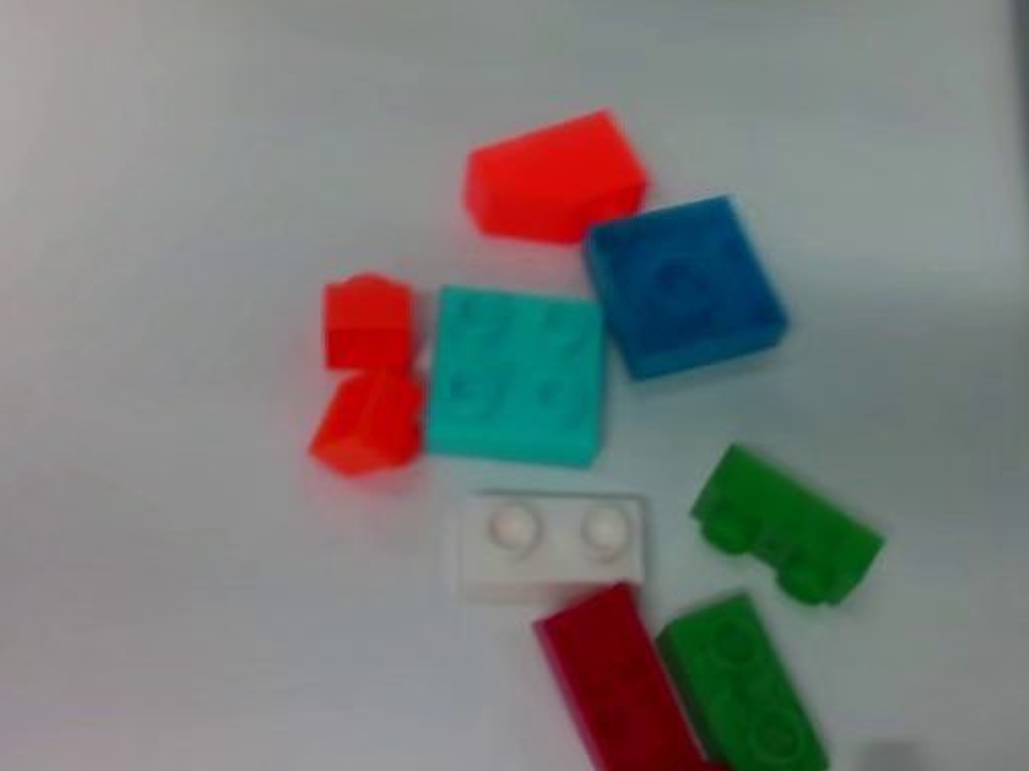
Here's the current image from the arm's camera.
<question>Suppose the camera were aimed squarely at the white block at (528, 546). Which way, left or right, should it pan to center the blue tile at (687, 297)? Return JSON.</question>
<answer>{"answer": "right"}</answer>
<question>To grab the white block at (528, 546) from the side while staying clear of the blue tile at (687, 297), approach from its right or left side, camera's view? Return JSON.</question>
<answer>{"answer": "left"}</answer>
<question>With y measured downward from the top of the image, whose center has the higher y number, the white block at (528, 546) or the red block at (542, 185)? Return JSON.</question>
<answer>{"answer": "the white block"}</answer>
